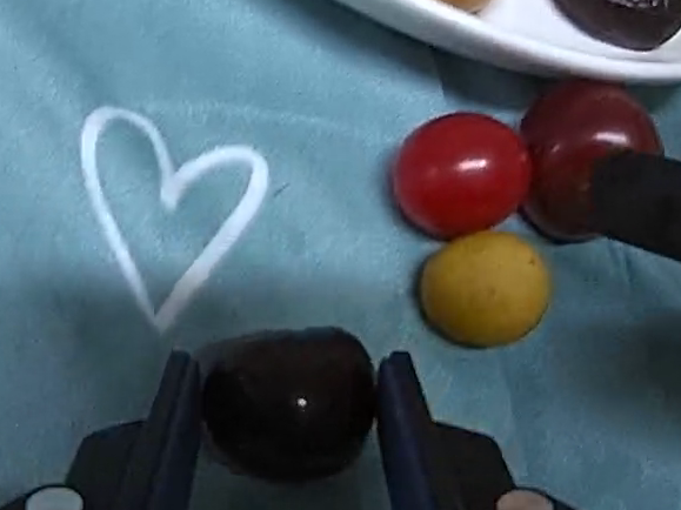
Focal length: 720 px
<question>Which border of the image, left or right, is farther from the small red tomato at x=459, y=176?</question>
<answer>left</answer>
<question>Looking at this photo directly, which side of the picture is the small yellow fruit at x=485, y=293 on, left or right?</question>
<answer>right</answer>
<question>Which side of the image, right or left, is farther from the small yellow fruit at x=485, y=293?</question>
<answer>left</answer>
